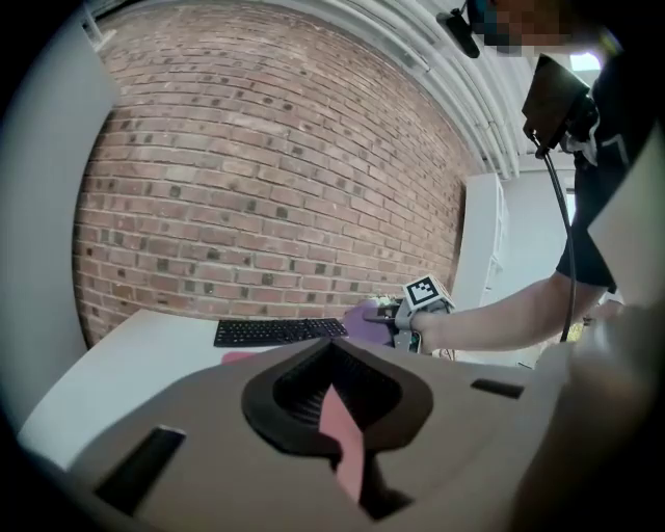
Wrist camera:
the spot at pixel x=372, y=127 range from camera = 603 millimetres
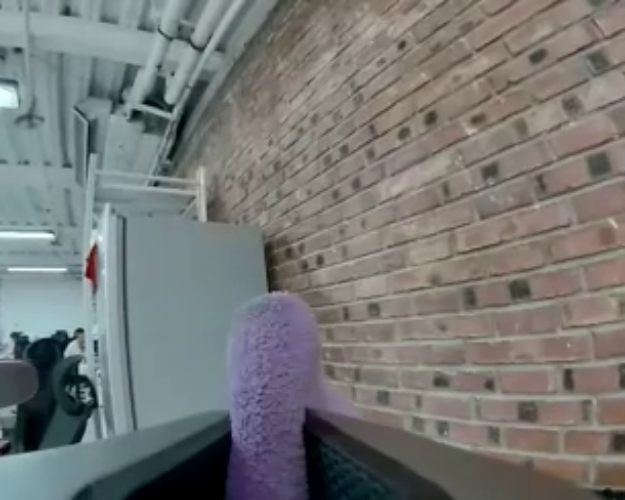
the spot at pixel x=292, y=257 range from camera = 1106 millimetres
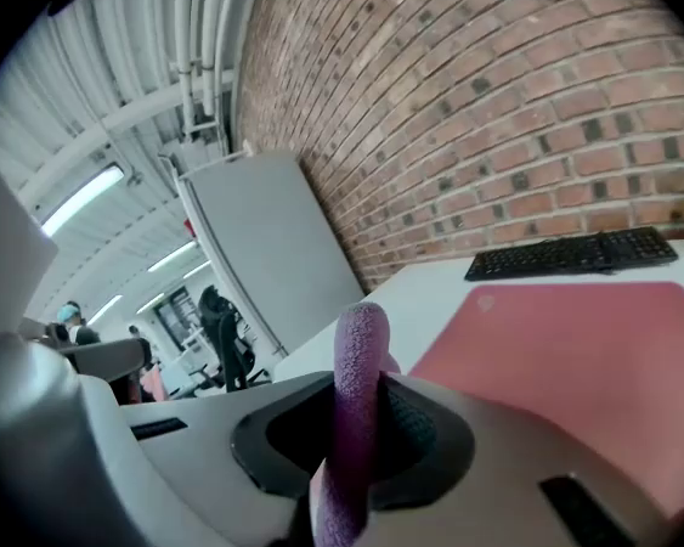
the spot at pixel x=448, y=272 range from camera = 466 millimetres
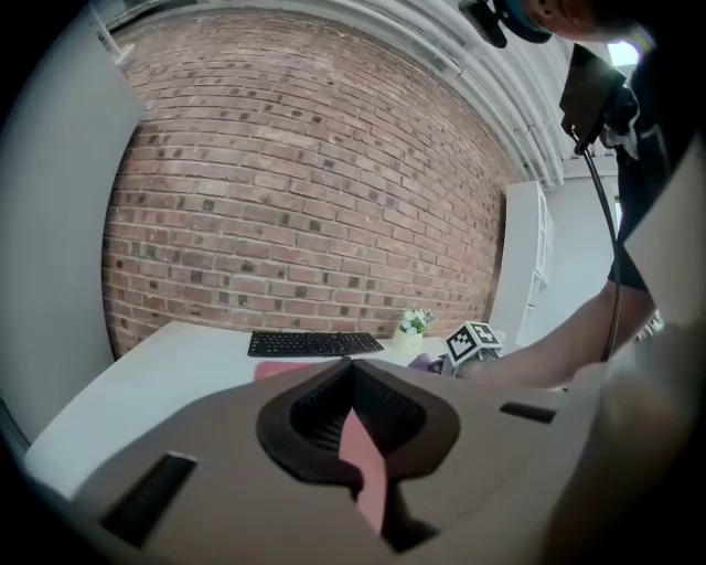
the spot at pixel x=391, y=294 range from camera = 718 millimetres
